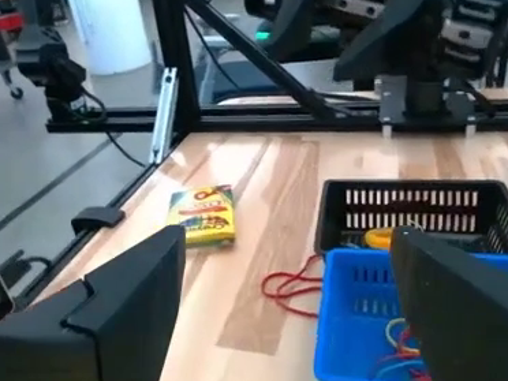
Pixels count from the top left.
The yellow crayon box at pixel (201, 206) doesn't move. Which way, right or left, does the blue basket at pixel (359, 307) need to travel in the image to reach it? left
If the robot picked up the blue basket at pixel (359, 307), which way would it have to carry it in the image to reach the yellow crayon box at pixel (201, 206), down or up? up
The yellow crayon box at pixel (201, 206) stays put; to reach it, must the blue basket at pixel (359, 307) move farther from the camera or closer to it? farther
From the camera's view, does the black basket at pixel (466, 210) sit left or right of the gripper? right
Where is the black basket at pixel (466, 210) vertically in the frame compared to the blue basket at pixel (359, 307), up or down? up
